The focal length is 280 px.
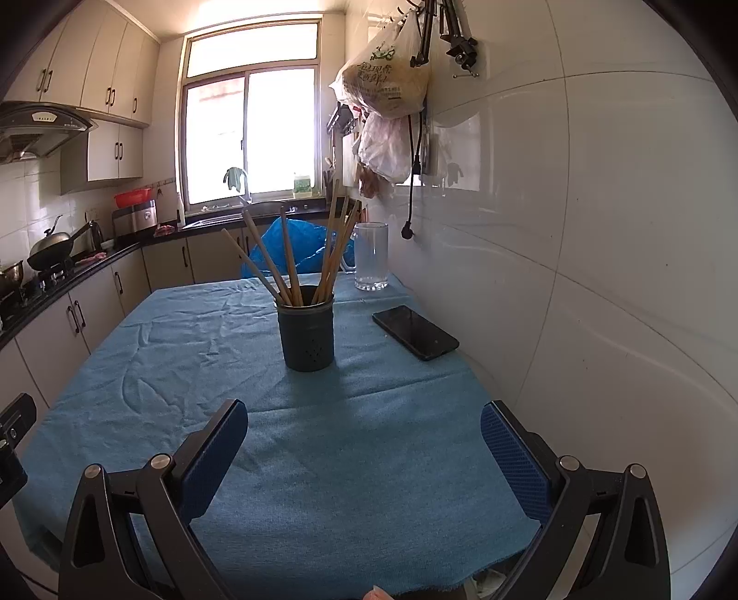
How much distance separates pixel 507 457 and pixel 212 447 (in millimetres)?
102

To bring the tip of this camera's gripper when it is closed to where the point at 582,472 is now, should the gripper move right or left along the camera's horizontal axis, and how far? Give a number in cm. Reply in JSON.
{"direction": "right", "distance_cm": 6.4}

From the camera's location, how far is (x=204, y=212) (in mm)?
1838

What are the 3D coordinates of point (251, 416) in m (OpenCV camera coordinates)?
(-0.133, 0.115, 0.305)

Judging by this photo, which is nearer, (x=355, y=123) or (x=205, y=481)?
(x=205, y=481)

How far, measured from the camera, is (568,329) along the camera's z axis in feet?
1.063

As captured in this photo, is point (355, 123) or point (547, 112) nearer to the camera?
point (547, 112)

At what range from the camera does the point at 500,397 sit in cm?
49.9

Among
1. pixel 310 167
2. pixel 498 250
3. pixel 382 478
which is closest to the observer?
pixel 382 478

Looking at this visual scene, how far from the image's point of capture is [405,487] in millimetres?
229

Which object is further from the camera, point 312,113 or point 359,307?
point 312,113

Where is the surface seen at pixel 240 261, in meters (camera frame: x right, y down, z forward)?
(-0.745, -0.352, 1.575)

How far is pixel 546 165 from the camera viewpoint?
1.003ft

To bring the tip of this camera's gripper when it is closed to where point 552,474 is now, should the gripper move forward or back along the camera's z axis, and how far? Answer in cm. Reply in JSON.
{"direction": "back", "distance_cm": 7.0}

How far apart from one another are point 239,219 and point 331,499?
1.632m

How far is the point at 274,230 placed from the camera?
0.931 m

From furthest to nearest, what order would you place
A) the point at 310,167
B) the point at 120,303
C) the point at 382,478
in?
the point at 310,167, the point at 120,303, the point at 382,478

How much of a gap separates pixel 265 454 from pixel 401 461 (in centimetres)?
13.9

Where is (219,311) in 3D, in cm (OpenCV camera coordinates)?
(-31.2, -1.7, 55.8)

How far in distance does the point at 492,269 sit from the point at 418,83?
0.525 metres

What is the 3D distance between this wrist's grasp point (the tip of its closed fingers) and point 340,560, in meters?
0.155

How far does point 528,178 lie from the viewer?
35.2 cm

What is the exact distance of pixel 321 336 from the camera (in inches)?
14.68

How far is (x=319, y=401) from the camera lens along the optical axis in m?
0.335

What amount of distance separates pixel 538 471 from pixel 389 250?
1114 millimetres

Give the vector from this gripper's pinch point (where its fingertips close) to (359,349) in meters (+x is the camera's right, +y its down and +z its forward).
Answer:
(-0.007, 0.010, 0.313)

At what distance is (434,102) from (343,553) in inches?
34.36
